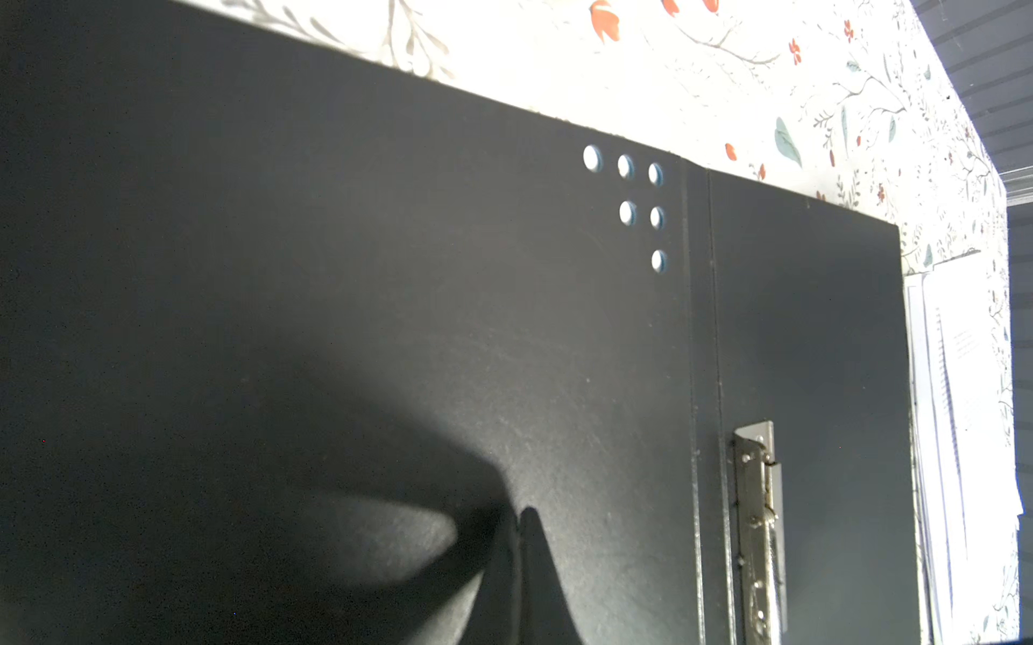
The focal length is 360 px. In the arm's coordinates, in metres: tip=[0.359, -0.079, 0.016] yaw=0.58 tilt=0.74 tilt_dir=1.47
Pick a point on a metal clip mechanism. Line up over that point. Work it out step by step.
Metal clip mechanism: pixel (760, 503)
Where the gripper would land: (511, 529)
Offset right in the picture ~ 0.110 m
Offset up in the picture ~ -0.014 m (as if seen from straight overhead; perspective puts the point's pixel above the landing spot)
Picture right, in the arm's axes = (cos(yaw), sin(yaw)) = (cos(0.58), sin(0.58)) = (0.836, 0.548)
Picture up, in the arm's axes = (-sin(yaw), cos(yaw)) = (-0.548, 0.836)
Move = offset right * picture right + offset up * picture up = 0.110 * (0.836, 0.548) + (-0.014) * (-0.548, 0.836) = (0.100, 0.049) m
Goal = tip + move = (0.359, -0.079) + (0.100, 0.049) = (0.459, -0.030) m
Distance to move = sqrt(0.100**2 + 0.049**2) = 0.111 m
Lined up before the move (within 0.02 m)? 0.111 >= 0.02, so no
